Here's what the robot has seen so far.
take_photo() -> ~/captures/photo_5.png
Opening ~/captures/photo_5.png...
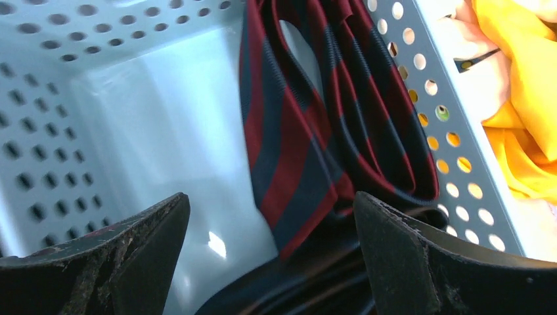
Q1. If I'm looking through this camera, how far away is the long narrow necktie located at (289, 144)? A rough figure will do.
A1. Approximately 17 cm.

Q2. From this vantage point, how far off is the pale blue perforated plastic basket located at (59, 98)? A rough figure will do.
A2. Approximately 17 cm.

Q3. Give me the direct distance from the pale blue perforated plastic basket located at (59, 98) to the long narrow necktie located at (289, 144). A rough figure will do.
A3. Approximately 14 cm.

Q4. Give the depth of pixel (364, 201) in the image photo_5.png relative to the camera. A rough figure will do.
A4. Approximately 13 cm.

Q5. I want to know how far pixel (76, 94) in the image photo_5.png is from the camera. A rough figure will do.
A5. Approximately 19 cm.

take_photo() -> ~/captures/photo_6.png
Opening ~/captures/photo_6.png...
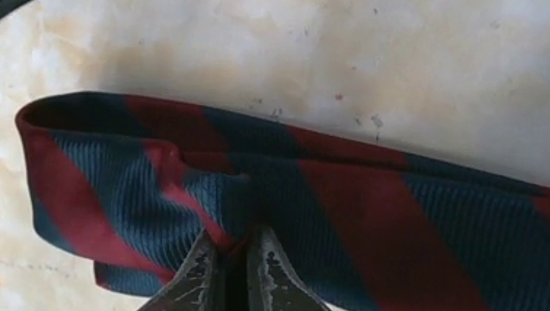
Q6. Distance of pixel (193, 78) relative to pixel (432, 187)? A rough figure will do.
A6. Approximately 8 cm.

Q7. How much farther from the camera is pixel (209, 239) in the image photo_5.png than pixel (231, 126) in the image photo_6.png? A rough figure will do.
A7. 3 cm.

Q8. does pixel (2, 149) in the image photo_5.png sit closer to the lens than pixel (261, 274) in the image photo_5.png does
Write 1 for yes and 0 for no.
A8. 1

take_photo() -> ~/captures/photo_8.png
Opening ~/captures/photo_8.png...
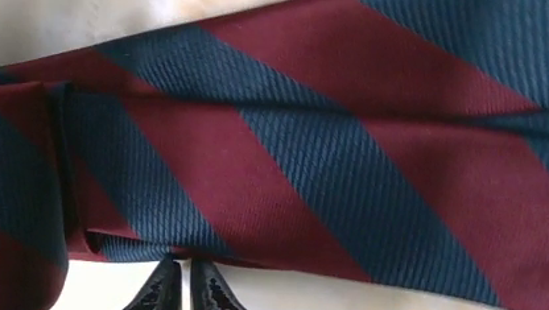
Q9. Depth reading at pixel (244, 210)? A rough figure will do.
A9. Approximately 13 cm.

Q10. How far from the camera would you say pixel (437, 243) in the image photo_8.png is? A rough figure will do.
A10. Approximately 12 cm.

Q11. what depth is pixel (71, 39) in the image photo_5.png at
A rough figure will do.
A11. Approximately 15 cm.

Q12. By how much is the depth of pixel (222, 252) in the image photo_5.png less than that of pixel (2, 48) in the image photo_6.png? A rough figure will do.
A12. 3 cm.

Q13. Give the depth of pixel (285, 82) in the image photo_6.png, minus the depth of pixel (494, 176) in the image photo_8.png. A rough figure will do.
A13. 4 cm.

